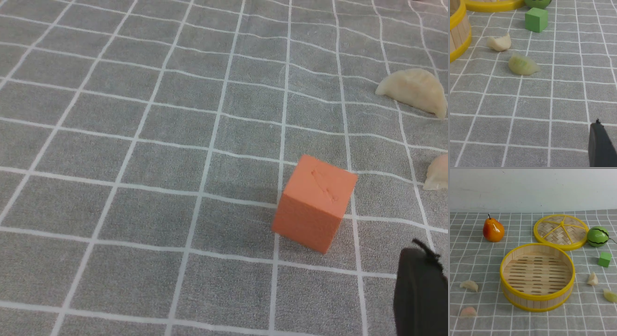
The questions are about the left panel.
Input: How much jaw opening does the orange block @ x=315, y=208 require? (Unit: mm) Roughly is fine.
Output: ~34 mm
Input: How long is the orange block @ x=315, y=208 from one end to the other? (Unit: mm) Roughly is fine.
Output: ~48 mm
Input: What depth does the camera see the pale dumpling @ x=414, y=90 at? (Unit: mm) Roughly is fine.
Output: ~359 mm
